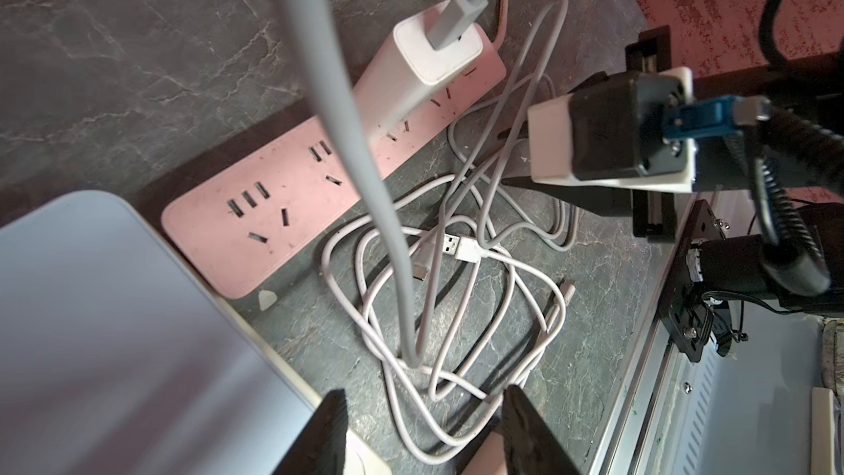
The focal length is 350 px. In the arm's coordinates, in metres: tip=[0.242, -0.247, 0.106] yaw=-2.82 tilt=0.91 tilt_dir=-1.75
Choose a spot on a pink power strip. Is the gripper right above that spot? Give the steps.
Pink power strip: at (276, 212)
Going straight down, the gripper lands at: (324, 366)
Offset right in the image ≈ -0.034 m
Offset up in the image ≈ 0.064 m
Image right, in the arm's axes = (cos(yaw), sin(yaw)) = (cos(-2.82), sin(-2.82)) = (-0.949, -0.316)
Image up, in the arm's axes = (-sin(yaw), cos(yaw)) = (0.316, -0.949)
Move = offset right · image right + offset up · image up = -0.034 · (-0.949, -0.316) + 0.064 · (0.316, -0.949) = (0.052, -0.050) m
Target = tip + move = (0.242, -0.247) + (0.052, -0.050) = (0.294, -0.297) m
Length of the move = √(0.052² + (-0.050)²) = 0.072 m
Lined up (within 0.02 m)? 0.072 ≥ 0.02, so no
